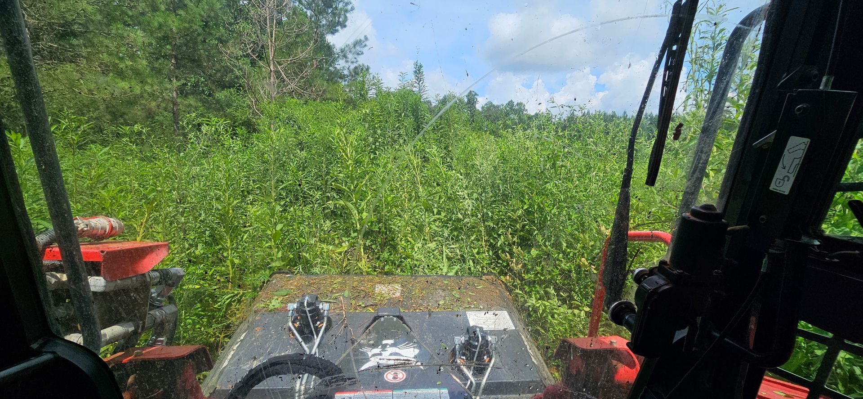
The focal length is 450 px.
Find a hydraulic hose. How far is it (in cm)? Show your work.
Position in the image: (85, 230)
Opposite edges: (36, 240), (122, 223)
Size in the image = √((122 − 36)² + (240 − 223)²) = 88 px
True size ≈ 23.1 cm
Depth = focal length × true size ÷ size in the image = 450 × 23.1 ÷ 88 = 118.1 cm
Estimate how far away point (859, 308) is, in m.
0.853
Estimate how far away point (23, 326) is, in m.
0.760
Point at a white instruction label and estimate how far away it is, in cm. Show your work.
Position in the image: (789, 164)
Opposite edges: (776, 192), (801, 137)
Size in the image = √((801 − 776)² + (192 − 137)²) = 60 px
True size ≈ 10.9 cm
Depth = focal length × true size ÷ size in the image = 450 × 10.9 ÷ 60 = 81.8 cm
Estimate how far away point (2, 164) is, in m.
0.747
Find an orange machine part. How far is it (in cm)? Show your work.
Position in the image: (117, 257)
Opposite edges: (44, 256), (166, 255)
Size in the image = √((166 − 44)² + (256 − 255)²) = 122 px
True size ≈ 32.4 cm
Depth = focal length × true size ÷ size in the image = 450 × 32.4 ÷ 122 = 119.5 cm
